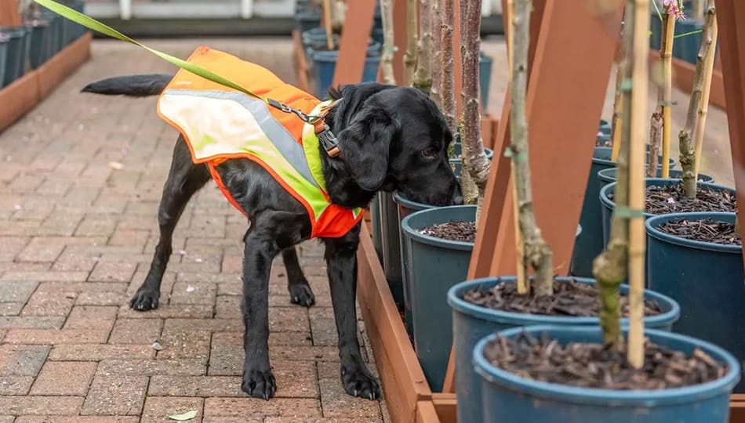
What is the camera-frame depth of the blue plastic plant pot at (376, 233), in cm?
504.3
